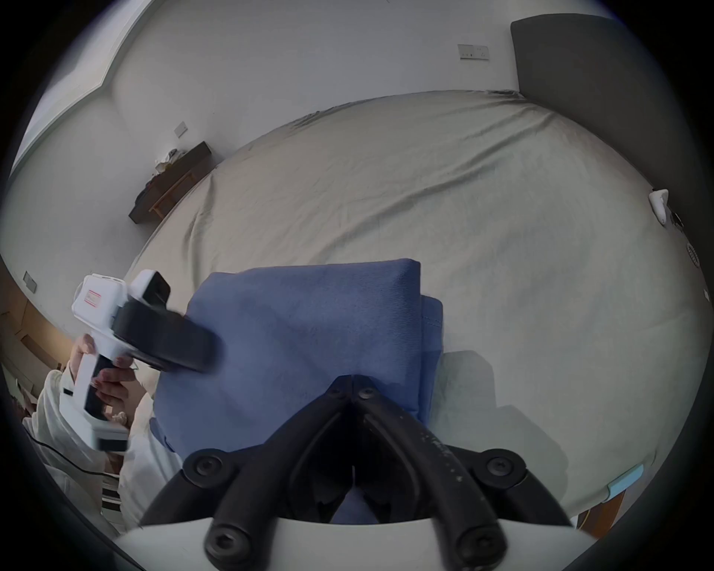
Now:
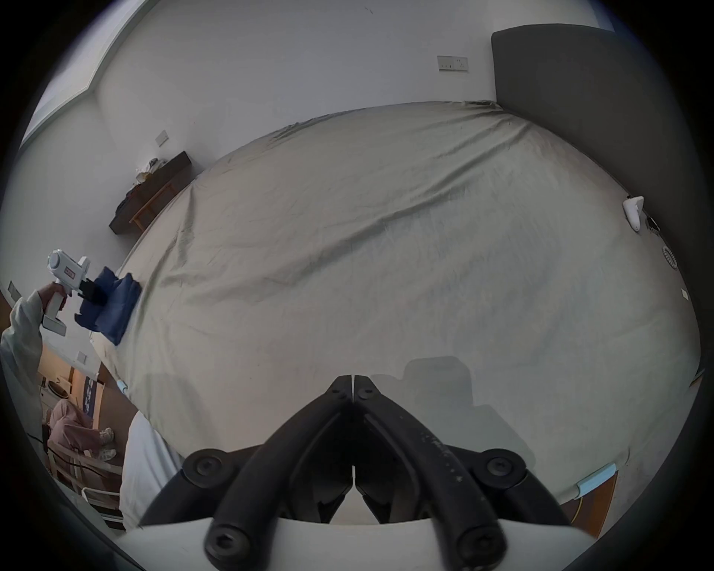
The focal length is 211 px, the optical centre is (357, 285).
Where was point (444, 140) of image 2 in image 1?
[470, 123]
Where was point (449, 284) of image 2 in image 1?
[485, 261]
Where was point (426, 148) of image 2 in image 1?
[452, 131]
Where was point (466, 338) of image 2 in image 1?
[505, 319]
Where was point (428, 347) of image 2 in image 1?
[464, 326]
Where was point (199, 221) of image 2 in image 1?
[219, 204]
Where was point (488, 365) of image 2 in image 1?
[529, 349]
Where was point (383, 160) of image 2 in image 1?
[408, 141]
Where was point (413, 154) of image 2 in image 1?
[439, 136]
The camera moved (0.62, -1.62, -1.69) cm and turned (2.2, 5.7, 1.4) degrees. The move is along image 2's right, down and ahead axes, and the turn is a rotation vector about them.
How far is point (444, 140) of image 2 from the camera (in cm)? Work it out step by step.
Same point in image 1: (470, 123)
Lens distortion: too large to triangulate
Depth by eye ≈ 40.2 cm
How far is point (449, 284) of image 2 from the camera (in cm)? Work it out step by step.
Same point in image 1: (485, 261)
Lens distortion: too large to triangulate
Depth by eye ≈ 18.6 cm
